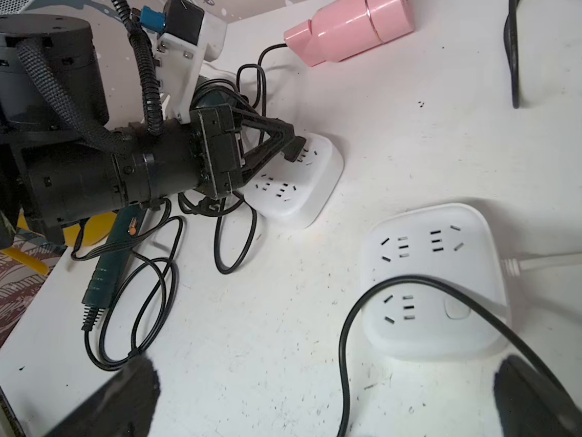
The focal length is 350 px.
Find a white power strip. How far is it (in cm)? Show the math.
Pixel: (289, 190)
Endpoints: (265, 217), (334, 147)
Span in pixels = √((334 − 265)² + (217 − 147)²) = 98 px
Real span ≈ 9.6 cm
Distance = focal length × real span ÷ span in pixels = 350 × 9.6 ÷ 98 = 34.3 cm
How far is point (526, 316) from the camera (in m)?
0.226
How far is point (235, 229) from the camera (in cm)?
41.1
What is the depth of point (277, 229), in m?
0.376
